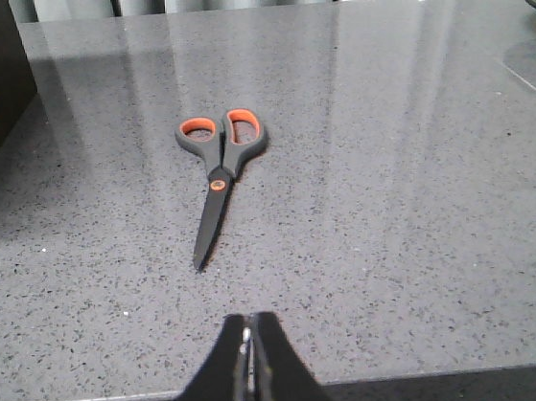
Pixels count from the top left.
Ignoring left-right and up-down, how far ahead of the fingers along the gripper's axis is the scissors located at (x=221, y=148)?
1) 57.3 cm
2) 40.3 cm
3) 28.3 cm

3

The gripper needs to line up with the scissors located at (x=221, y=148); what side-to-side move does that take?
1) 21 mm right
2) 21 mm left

2

